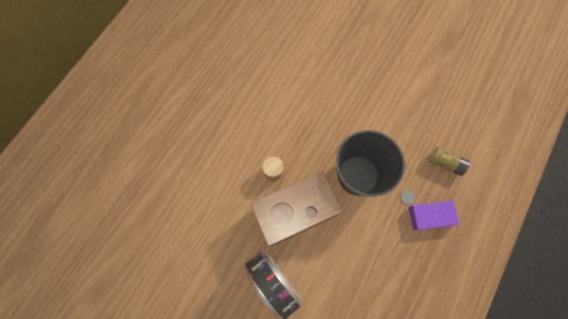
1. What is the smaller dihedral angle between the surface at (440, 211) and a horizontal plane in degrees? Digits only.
0
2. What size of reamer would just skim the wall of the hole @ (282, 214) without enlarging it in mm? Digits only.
31
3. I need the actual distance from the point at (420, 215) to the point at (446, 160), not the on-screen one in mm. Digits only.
92
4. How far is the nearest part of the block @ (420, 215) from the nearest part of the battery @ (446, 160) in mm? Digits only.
43
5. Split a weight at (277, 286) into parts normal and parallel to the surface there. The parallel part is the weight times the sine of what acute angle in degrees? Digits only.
5
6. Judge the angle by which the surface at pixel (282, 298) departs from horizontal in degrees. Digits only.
25
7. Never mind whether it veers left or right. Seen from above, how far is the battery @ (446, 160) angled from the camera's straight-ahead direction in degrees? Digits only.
64
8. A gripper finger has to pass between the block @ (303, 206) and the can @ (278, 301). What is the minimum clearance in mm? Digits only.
8
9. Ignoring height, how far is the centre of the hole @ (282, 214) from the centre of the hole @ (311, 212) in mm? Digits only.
38
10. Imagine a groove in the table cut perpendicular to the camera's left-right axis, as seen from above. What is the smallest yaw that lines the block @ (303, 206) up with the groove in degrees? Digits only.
66
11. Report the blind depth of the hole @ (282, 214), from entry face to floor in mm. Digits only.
9
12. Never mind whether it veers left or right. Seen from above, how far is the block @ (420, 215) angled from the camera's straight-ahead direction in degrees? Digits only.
84
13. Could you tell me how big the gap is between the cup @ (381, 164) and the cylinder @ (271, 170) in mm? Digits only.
76
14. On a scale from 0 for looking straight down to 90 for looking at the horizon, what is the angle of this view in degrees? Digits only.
15
